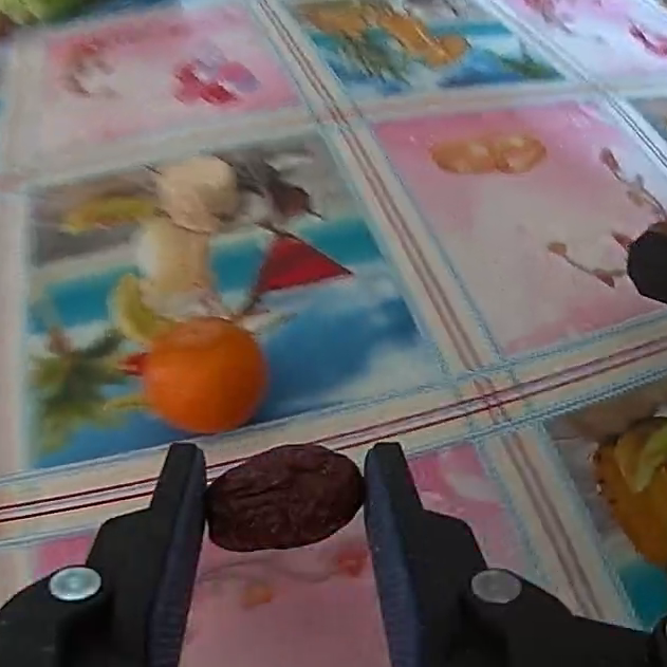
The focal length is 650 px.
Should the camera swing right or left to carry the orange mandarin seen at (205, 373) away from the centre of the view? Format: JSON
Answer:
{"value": "right"}
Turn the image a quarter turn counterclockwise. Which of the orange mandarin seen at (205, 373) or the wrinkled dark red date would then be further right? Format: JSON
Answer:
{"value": "the wrinkled dark red date"}
